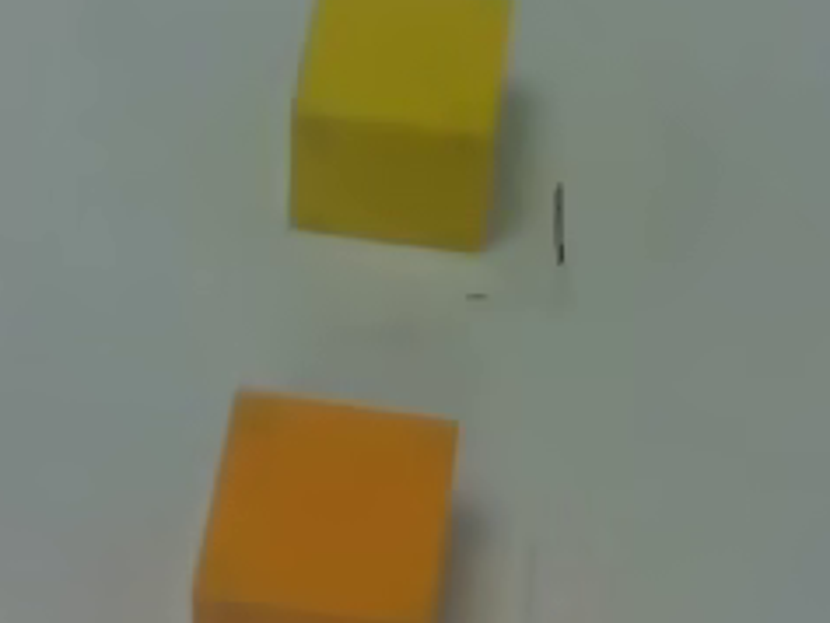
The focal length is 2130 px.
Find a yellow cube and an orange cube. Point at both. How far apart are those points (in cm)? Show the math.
Yellow cube: at (404, 99), depth ~ 42.4 cm
Orange cube: at (327, 551), depth ~ 36.3 cm
Offset in the image plane ~ 8.1 cm
Depth offset = 42.4 - 36.3 = 6.1 cm
Distance = sqrt(offset in the image plane**2 + depth offset**2) = sqrt(8.1**2 + 6.1**2) = 10.1 cm
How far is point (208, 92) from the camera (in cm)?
47.7
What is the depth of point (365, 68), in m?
0.429
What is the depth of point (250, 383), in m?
0.431
